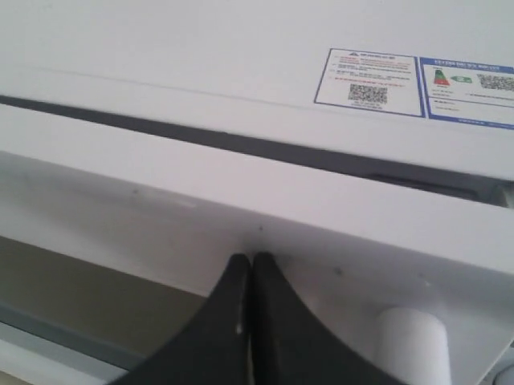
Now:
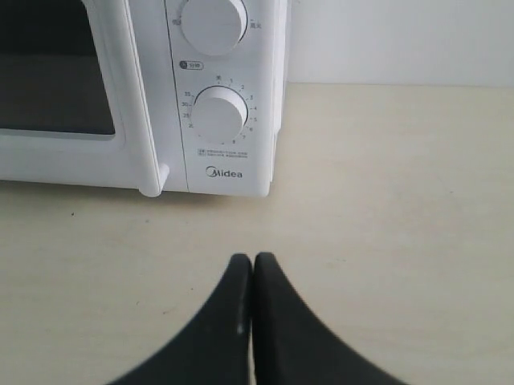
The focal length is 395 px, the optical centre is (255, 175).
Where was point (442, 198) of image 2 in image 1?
out of view
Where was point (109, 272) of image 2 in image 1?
out of view
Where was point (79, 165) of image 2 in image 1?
out of view
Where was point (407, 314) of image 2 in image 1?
out of view
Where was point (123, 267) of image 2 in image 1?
out of view
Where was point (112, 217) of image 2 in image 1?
out of view
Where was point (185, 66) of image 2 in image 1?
out of view
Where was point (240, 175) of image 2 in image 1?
out of view
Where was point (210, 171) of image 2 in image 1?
out of view
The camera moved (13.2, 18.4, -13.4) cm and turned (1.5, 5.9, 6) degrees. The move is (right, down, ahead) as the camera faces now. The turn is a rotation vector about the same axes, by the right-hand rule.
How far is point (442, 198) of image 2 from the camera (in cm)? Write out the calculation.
In image 1: out of view, so can't triangulate
Depth ≈ 41.1 cm
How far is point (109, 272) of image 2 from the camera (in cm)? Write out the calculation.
In image 1: out of view, so can't triangulate
Depth ≈ 33.5 cm
